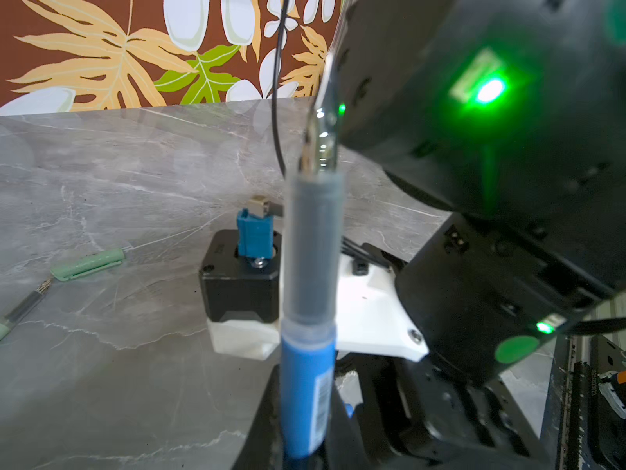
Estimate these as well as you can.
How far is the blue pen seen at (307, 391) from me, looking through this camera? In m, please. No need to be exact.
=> 0.06
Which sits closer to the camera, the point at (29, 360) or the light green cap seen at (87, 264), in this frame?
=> point at (29, 360)
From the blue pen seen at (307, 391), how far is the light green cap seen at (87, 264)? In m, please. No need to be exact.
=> 0.29
